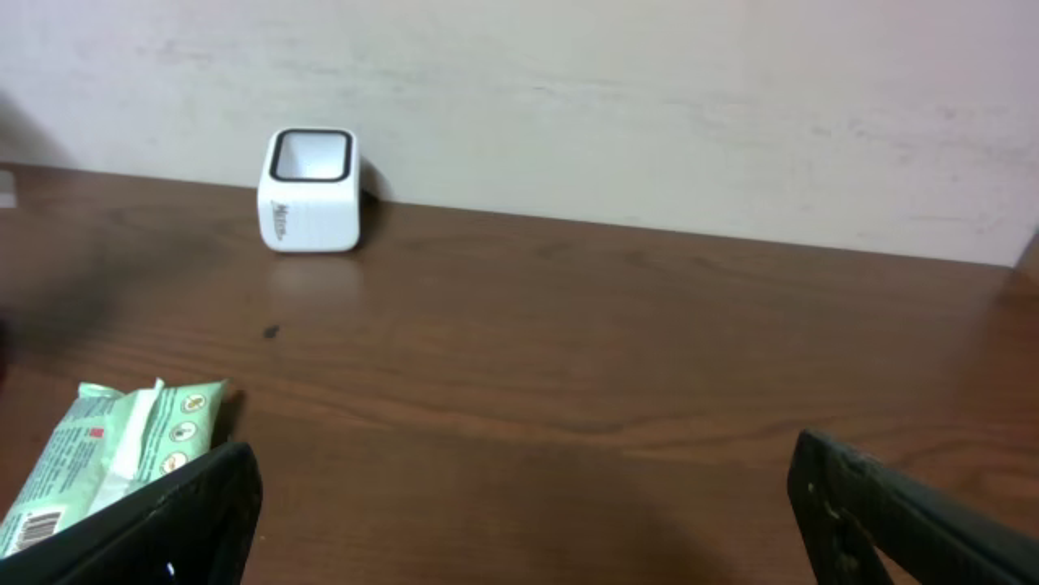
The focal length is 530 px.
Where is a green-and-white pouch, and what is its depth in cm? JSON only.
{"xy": [106, 447], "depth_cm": 25.9}
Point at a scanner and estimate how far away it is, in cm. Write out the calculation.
Position in the image: (309, 192)
Edges: (257, 190), (361, 190)
Size in pixels = 361 - 257 = 104 px
Real size: about 8.9 cm
Depth = focal length * real size / size in pixels = 530 * 8.9 / 104 = 45.4 cm
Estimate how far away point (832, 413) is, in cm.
36.6
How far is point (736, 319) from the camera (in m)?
0.461
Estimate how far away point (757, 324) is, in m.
0.459
